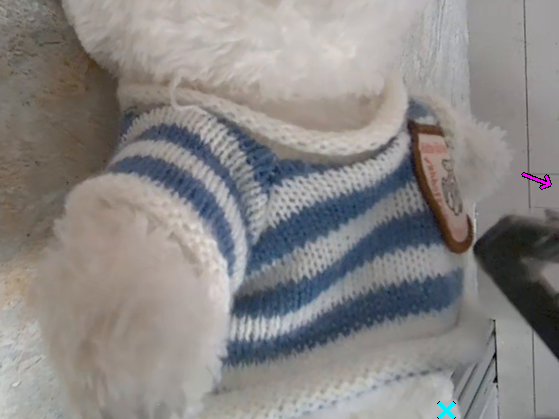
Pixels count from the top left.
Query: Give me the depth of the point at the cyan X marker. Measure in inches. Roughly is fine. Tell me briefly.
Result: I'd estimate 6 inches.
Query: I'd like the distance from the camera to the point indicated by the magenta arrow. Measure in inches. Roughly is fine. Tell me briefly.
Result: 27 inches or so.
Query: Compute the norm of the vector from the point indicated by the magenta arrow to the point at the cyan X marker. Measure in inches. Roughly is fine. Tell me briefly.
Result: About 23 inches apart.
